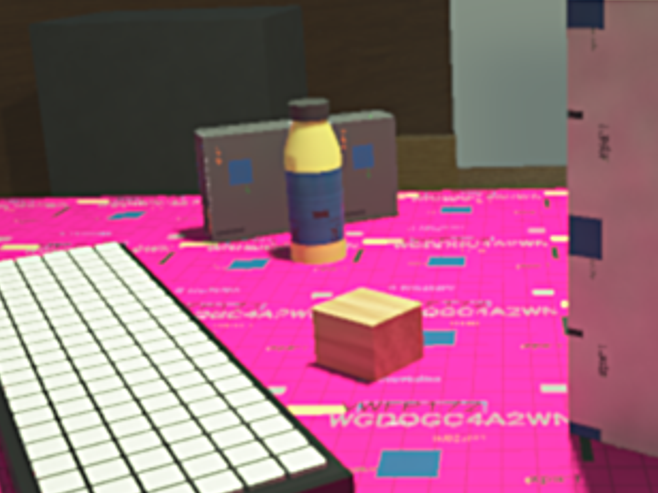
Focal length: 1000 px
| estimated 3D distance, the bottle at column 315, row 186 to the block at column 368, row 334 | 22.8 cm |
| estimated 3D distance, point column 238, row 37 to the box at column 257, row 176 | 191.8 cm |
| estimated 3D distance, point column 248, row 295 to point column 584, row 184 | 33.2 cm |
